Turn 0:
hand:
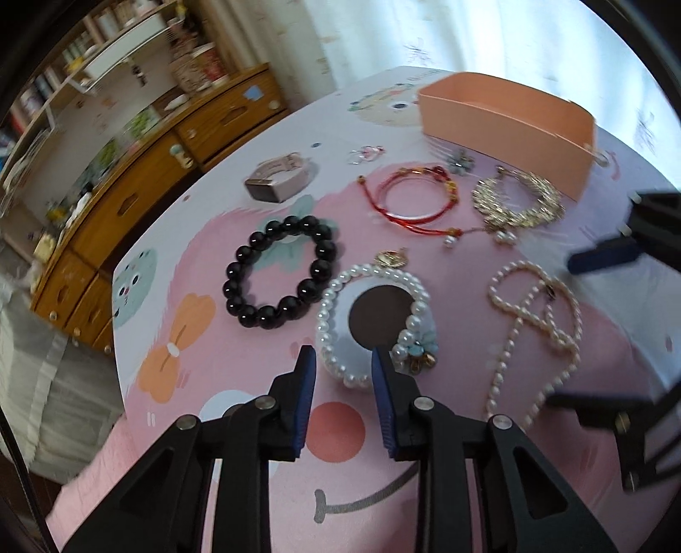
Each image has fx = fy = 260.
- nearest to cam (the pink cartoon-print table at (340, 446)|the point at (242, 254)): The pink cartoon-print table at (340, 446)
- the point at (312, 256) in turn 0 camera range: 18.7 cm
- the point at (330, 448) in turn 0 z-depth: 12.0 cm
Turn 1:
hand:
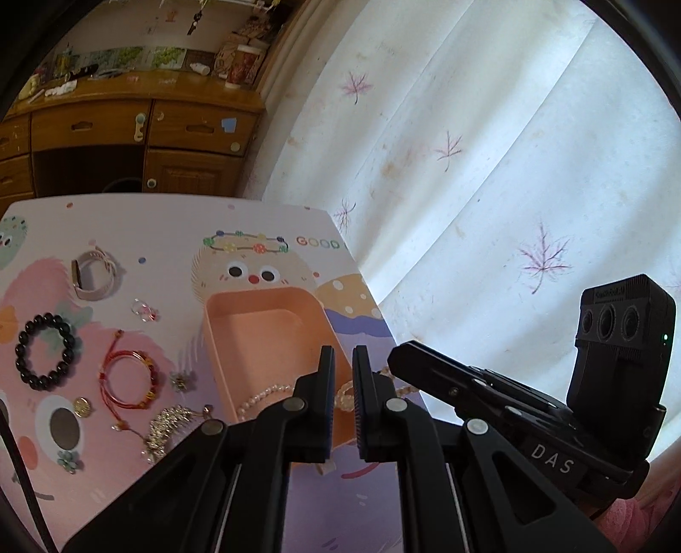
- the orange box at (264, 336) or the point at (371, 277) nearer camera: The orange box at (264, 336)
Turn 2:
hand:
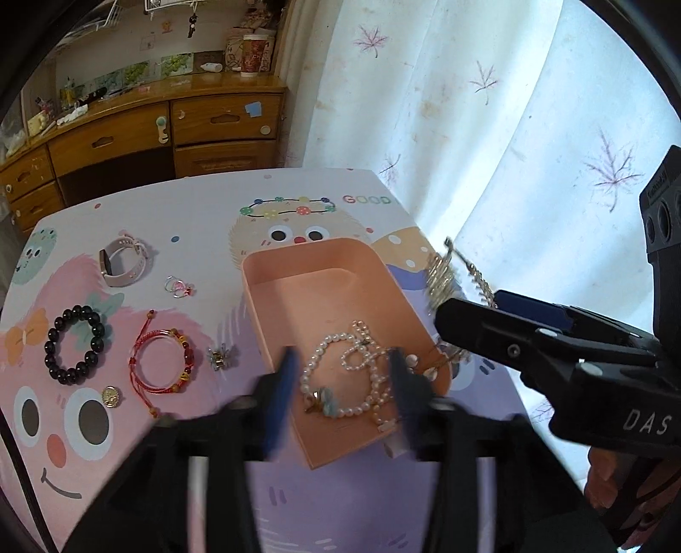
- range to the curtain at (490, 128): 26.4 cm
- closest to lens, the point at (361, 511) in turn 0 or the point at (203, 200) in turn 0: The point at (361, 511) in turn 0
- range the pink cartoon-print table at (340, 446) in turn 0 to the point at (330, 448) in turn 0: 0.6 cm
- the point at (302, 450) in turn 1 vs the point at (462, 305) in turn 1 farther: The point at (462, 305) in turn 1
